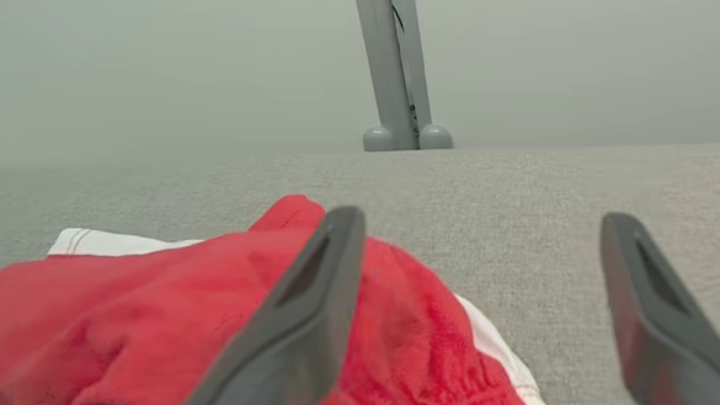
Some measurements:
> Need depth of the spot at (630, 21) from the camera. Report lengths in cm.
56.7 centimetres.
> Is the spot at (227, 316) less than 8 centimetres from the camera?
No.
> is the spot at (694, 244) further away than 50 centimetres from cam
No.
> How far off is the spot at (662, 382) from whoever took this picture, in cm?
7.2 centimetres.
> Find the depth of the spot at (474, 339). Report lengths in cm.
20.5 centimetres.
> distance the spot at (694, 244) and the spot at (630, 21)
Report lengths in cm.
38.6 centimetres.
